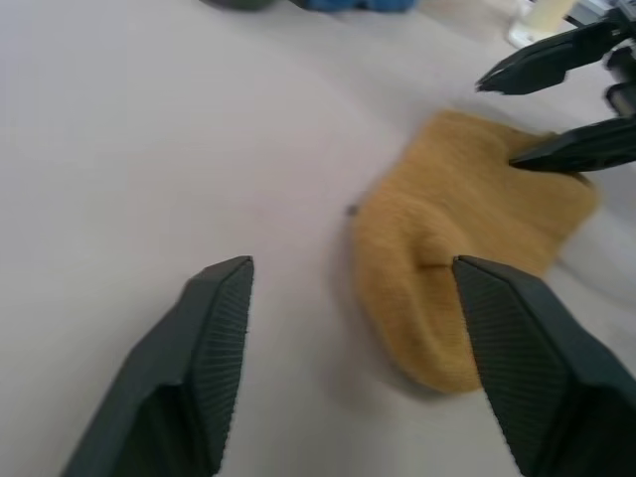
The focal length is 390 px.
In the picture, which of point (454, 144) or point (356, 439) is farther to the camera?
point (454, 144)

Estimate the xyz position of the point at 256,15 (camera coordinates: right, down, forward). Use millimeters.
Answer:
(-37, -135, 232)

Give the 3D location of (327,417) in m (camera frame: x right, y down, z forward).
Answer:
(0.002, 0.044, 0.098)

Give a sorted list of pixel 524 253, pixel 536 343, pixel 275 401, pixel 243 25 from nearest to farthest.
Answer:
pixel 536 343 < pixel 275 401 < pixel 524 253 < pixel 243 25

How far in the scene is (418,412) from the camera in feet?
0.351

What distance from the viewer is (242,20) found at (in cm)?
22.3

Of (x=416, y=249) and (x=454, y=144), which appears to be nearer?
(x=416, y=249)

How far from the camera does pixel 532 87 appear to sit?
9.22 inches

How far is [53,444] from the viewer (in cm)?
7.7

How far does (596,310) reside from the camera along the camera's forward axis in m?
0.161

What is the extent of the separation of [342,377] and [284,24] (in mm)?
215

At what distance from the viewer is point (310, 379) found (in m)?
0.102

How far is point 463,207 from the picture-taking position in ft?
0.555

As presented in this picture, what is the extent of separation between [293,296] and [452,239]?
0.065m

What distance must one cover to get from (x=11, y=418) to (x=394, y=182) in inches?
5.58

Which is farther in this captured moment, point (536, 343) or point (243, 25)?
point (243, 25)

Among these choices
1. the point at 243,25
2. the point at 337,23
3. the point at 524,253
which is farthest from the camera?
the point at 337,23

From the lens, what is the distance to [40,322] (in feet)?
0.298

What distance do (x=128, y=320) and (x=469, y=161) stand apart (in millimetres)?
167

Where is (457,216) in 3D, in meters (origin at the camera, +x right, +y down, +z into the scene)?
(0.058, -0.010, 0.164)

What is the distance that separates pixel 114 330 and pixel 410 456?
8.0 cm

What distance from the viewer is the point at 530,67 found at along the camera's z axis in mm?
223

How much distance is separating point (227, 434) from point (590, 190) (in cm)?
21.0
